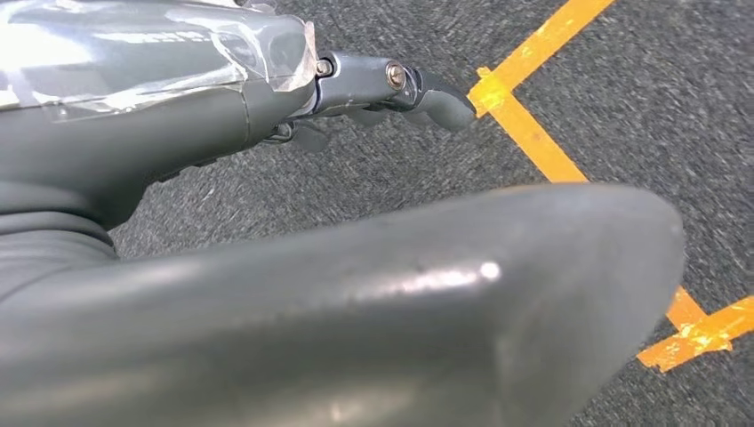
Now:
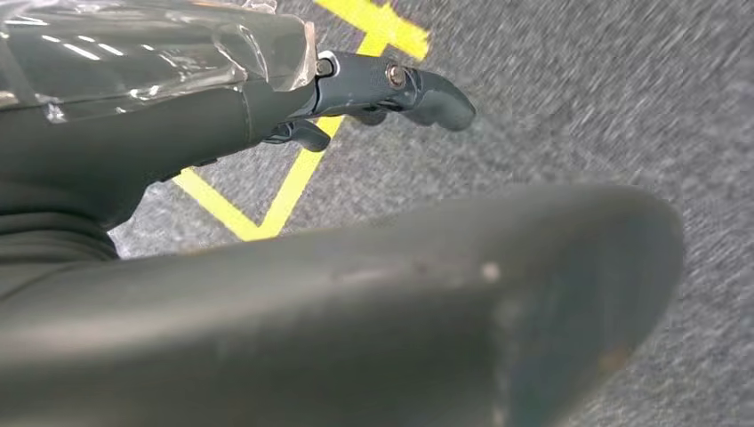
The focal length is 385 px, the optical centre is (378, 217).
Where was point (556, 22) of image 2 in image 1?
out of view
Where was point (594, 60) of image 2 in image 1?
[638, 37]
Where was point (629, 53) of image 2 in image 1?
[677, 35]
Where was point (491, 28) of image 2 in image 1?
out of view
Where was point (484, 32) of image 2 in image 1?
out of view
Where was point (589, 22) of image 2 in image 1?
out of view
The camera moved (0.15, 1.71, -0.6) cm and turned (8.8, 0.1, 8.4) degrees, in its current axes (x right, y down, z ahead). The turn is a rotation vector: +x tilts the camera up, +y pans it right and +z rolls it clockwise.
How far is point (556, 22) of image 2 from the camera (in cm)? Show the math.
Match in image 1: out of view, so can't triangulate
Depth by eye ≈ 51.6 cm
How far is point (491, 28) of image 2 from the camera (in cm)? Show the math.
Match in image 1: out of view, so can't triangulate
Depth by eye ≈ 54.3 cm
